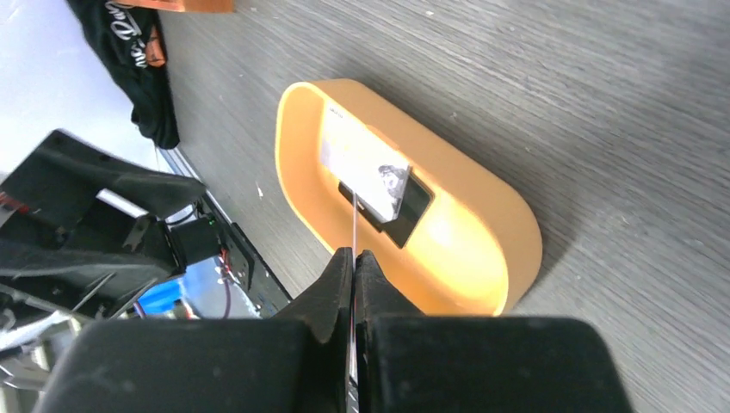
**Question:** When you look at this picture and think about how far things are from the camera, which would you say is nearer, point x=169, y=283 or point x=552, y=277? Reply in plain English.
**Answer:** Looks like point x=552, y=277.

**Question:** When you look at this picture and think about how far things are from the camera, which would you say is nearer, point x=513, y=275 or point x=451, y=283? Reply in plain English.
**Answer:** Looks like point x=513, y=275.

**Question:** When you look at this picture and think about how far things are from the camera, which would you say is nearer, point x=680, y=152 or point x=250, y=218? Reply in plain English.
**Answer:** Looks like point x=680, y=152.

